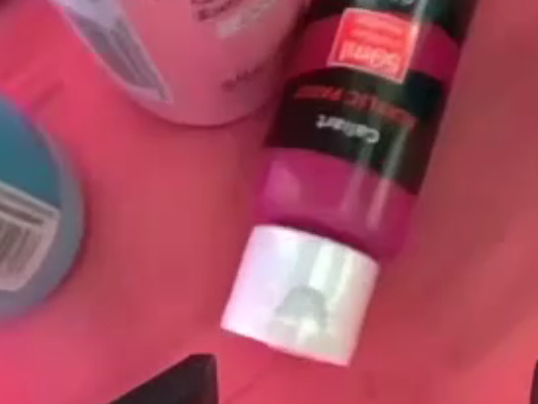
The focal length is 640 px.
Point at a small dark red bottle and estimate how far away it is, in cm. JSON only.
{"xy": [359, 101], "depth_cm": 11.6}
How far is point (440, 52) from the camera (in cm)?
12.1
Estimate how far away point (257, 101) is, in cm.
14.4
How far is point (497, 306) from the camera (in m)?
0.148
